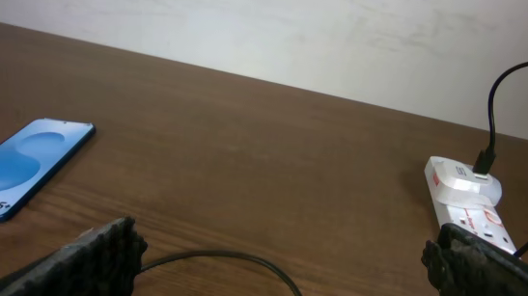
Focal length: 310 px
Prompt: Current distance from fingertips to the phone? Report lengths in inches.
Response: 14.2

